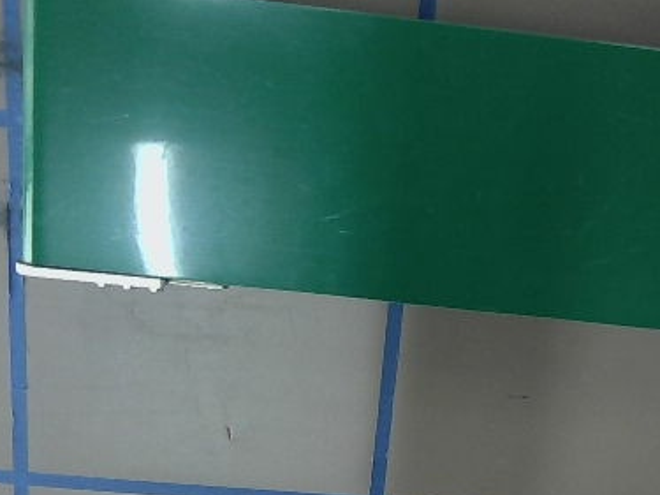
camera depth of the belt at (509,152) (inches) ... 16.9
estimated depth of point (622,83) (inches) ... 16.6
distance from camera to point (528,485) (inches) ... 21.3
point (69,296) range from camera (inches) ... 20.8
